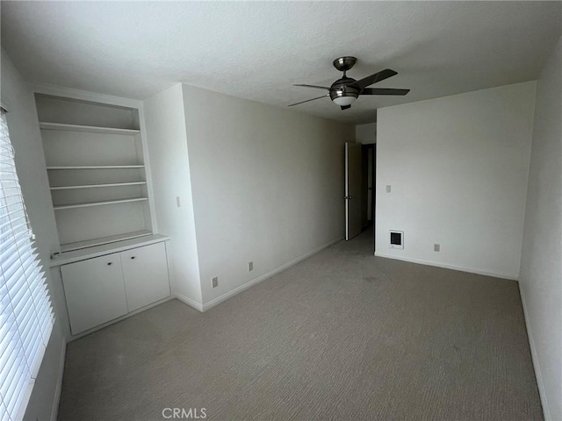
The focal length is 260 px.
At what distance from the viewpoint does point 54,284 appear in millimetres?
2355

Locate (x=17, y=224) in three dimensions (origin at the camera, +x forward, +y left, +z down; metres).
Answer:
(1.54, 1.56, 0.09)

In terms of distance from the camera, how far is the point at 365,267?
12.8 feet

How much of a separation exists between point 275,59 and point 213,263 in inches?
84.8

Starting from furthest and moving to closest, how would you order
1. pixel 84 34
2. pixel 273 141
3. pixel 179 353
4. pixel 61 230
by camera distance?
pixel 273 141 → pixel 61 230 → pixel 179 353 → pixel 84 34

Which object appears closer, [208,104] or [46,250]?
[46,250]

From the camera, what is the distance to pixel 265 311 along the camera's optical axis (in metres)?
2.83

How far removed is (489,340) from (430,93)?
2.81 m

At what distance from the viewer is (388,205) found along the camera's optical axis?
422 centimetres

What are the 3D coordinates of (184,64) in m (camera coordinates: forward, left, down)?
(2.13, 0.78, -1.19)

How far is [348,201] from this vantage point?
5.03m

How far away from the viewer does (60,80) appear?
2324 millimetres

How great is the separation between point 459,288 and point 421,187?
4.82ft

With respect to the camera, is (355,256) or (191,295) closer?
(191,295)

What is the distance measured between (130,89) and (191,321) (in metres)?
2.47

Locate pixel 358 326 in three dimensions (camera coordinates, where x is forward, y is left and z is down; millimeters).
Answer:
(2500, -744, 1114)

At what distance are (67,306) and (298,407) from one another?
2.27 metres

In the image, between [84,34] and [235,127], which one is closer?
[84,34]

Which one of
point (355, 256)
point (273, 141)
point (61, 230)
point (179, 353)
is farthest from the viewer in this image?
point (355, 256)

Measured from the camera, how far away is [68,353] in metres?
2.29

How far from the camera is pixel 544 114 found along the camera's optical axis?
244 centimetres

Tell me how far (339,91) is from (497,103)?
2508 millimetres

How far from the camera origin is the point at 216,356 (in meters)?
2.18
